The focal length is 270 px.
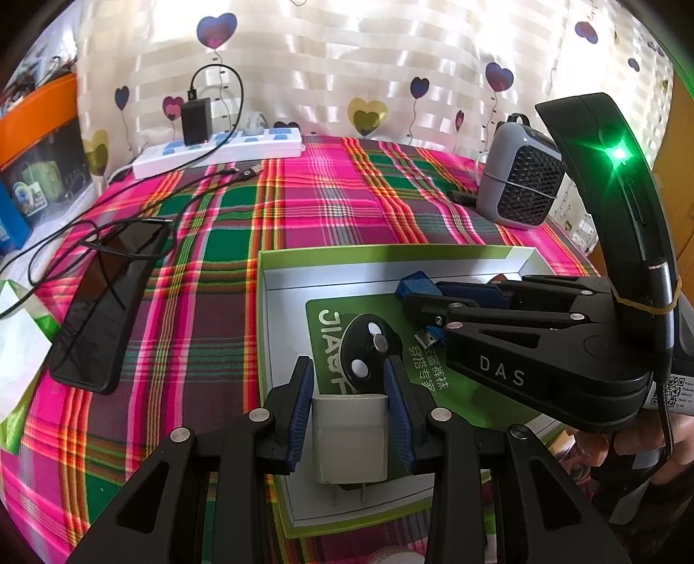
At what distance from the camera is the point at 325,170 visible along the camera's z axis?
1.028 feet

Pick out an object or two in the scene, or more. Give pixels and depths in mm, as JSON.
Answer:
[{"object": "green-rimmed white box", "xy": [390, 254], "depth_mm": 174}, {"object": "white plug adapter", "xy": [350, 438], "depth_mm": 97}, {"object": "black charger", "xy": [196, 122], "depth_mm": 265}]

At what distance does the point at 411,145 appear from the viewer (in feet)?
1.450

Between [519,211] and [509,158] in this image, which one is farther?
[519,211]

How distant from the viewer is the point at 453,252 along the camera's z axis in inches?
7.35

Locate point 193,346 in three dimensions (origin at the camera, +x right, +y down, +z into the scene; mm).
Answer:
(-93, 31, 142)

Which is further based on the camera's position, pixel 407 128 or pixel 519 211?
pixel 407 128

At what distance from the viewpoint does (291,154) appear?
32.4 centimetres

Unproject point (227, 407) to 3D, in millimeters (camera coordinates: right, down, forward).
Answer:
(-64, 60, 123)

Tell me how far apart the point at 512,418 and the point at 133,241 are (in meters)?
0.326

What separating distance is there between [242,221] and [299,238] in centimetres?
5.7

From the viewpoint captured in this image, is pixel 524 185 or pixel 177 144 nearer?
pixel 524 185

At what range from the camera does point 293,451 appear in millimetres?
69

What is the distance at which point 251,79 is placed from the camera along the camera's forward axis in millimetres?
296

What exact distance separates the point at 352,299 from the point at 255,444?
12.5 centimetres

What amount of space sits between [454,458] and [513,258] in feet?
0.689

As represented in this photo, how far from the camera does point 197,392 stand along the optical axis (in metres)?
0.125

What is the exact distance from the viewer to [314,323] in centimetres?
16.4
